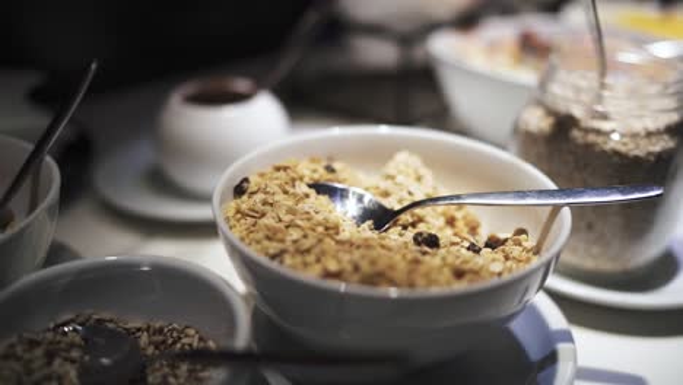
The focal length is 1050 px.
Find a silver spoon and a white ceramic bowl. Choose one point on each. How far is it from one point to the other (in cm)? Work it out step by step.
Silver spoon: at (527, 197), depth: about 52.0 cm
White ceramic bowl: at (397, 306), depth: about 44.7 cm
Difference across the image: about 8.3 cm
Depth difference = 52.0 - 44.7 = 7.3 cm
Distance = sqrt(difference across the image^2 + depth difference^2) = sqrt(8.3^2 + 7.3^2) = 11.1 cm
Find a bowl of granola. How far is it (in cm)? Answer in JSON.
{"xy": [397, 263], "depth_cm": 46.8}
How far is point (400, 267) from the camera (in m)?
0.465
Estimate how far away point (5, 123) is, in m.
0.627
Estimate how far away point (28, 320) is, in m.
0.490
